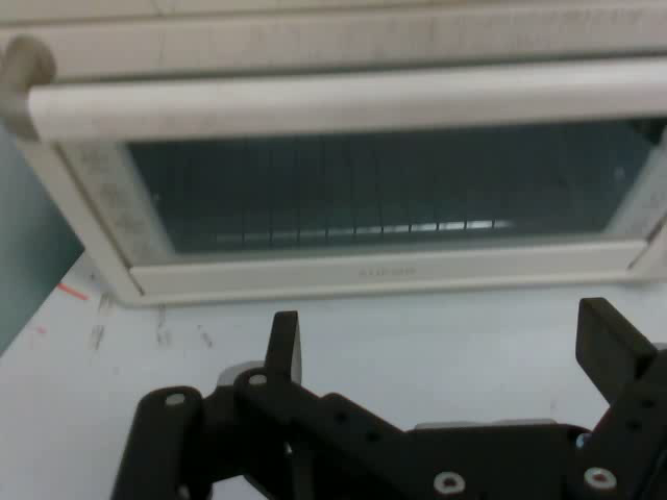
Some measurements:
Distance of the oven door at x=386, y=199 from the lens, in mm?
About 575 mm from the camera.
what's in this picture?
a black robot gripper reaches over a white surface toward a pale toaster oven with a dark glass window and a long handle.
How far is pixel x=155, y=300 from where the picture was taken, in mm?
About 527 mm from the camera.
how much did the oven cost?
i can't tell its price from a photo.
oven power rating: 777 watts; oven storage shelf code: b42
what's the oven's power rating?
777 watts
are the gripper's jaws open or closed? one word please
open
